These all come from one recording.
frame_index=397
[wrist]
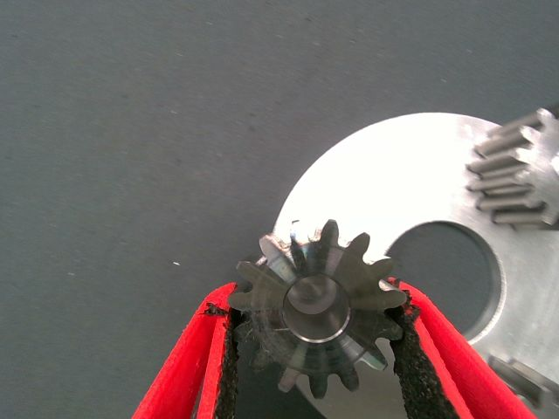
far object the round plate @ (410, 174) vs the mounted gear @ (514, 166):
The round plate.
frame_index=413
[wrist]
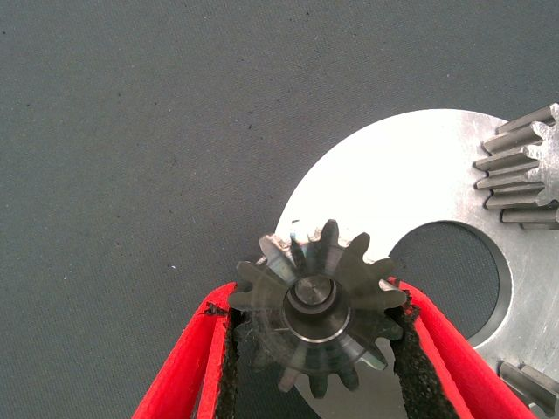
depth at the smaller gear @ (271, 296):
8 cm.
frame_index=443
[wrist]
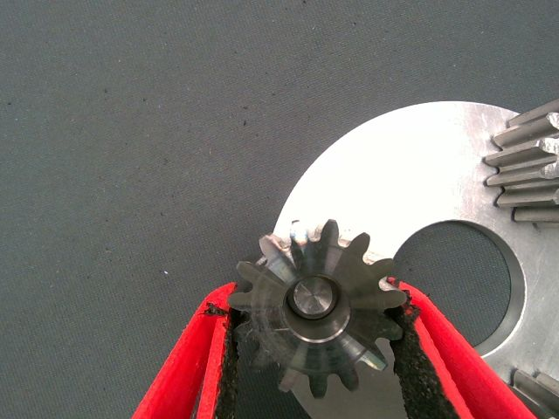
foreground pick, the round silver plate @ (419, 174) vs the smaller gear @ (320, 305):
The smaller gear.
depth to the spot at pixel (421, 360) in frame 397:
7 cm.
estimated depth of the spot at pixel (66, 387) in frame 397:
13 cm.
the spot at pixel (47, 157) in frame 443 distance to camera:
12 cm.
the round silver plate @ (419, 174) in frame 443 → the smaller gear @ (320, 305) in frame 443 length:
7 cm.
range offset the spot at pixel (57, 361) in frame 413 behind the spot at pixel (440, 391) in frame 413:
7 cm.
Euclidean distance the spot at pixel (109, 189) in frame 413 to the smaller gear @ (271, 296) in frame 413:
9 cm.
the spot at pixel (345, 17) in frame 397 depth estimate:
14 cm.
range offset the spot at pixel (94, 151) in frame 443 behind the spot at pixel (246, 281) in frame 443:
4 cm.
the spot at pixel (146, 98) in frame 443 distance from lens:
13 cm.
